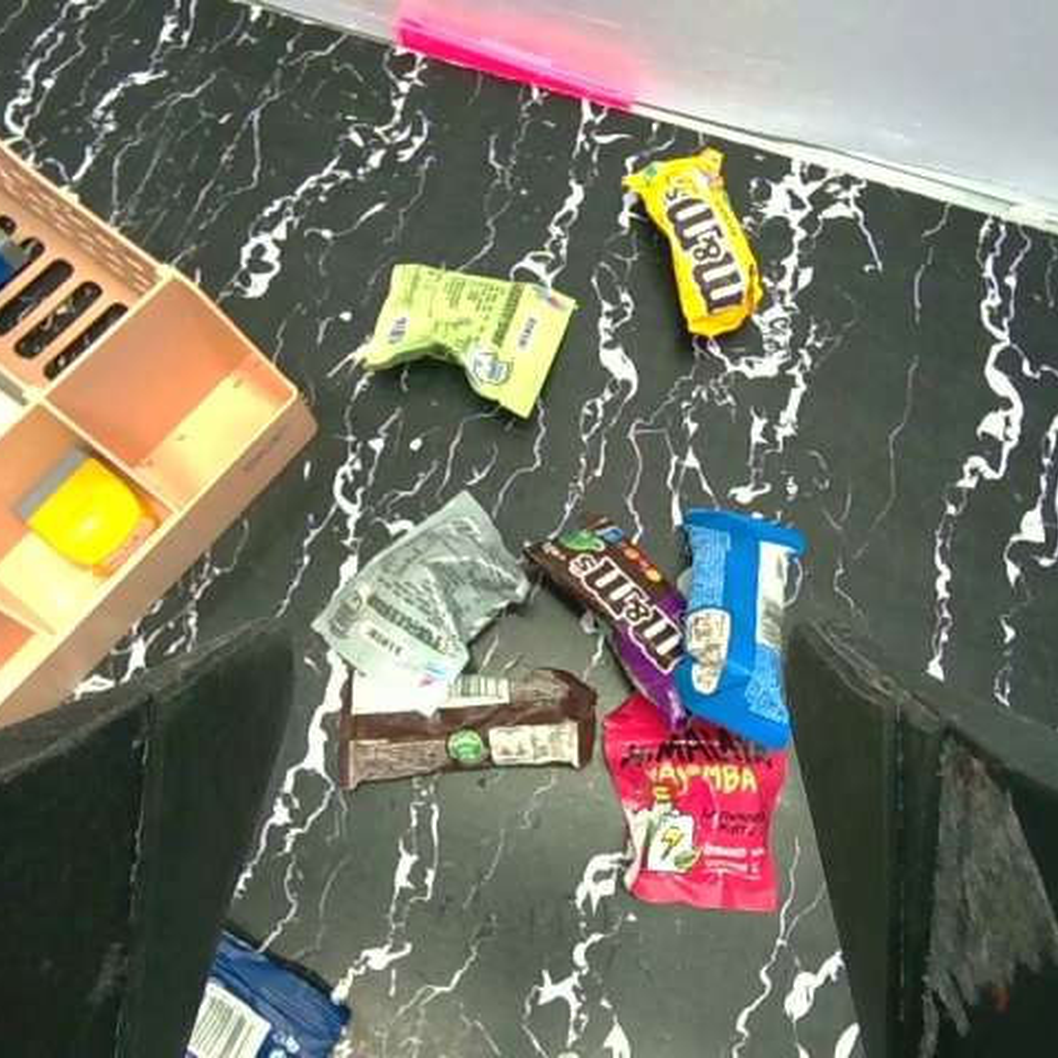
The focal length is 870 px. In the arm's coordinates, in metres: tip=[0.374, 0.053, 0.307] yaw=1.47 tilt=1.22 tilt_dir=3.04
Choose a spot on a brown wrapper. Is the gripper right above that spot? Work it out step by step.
Brown wrapper: pixel (534, 717)
Spot straight below the gripper: (553, 772)
Gap right in the image ~ -0.008 m
Gap up in the image ~ 0.021 m
Image right, in the arm's axes = (cos(yaw), sin(yaw)) = (cos(1.47), sin(1.47)) = (0.101, 0.995)
Image up, in the arm's axes = (-sin(yaw), cos(yaw)) = (-0.995, 0.101)
Move = gap right * image right + gap up * image up = -0.008 * (0.101, 0.995) + 0.021 * (-0.995, 0.101) = (-0.022, -0.006) m
Goal = tip + move = (0.374, 0.053) + (-0.022, -0.006) = (0.352, 0.047) m
Distance to move = sqrt((-0.022)**2 + (-0.006)**2) = 0.023 m
Lined up (within 0.02 m)? 0.023 >= 0.02, so no
